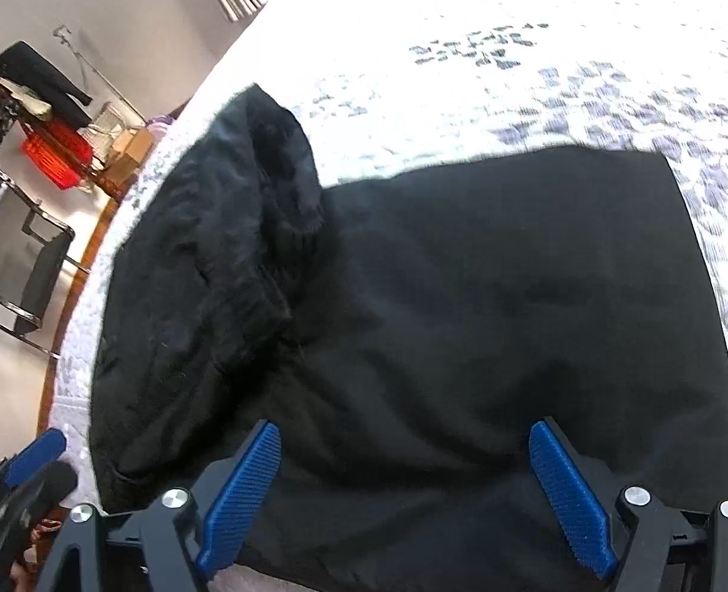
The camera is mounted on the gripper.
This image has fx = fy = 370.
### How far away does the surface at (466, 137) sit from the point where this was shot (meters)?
Roughly 0.260 meters

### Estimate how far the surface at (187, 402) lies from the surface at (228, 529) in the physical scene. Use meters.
Roughly 0.121 meters

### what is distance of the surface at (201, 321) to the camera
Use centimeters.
Roughly 17.3 centimeters

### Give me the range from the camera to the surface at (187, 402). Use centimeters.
Roughly 17.6 centimeters

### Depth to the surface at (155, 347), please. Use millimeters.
Roughly 175 millimeters

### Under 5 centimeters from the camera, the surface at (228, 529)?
No

